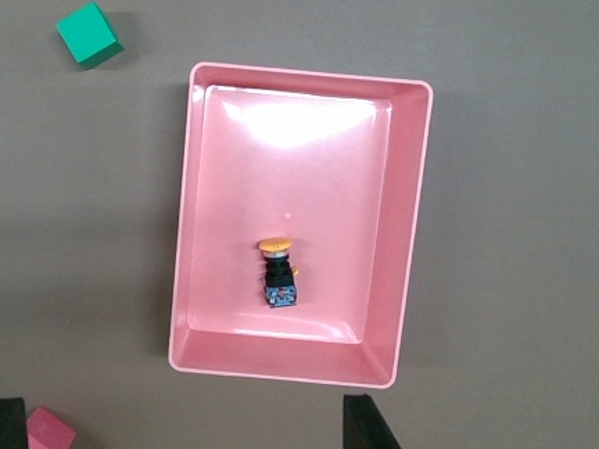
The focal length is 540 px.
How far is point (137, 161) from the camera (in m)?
0.640
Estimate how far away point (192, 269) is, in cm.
65.7
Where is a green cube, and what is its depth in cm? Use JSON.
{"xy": [89, 33], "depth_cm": 57.6}
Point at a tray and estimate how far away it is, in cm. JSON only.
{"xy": [309, 75], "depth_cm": 53.8}
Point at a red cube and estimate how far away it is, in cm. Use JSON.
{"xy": [45, 445], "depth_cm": 62.9}
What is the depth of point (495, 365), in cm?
66.2
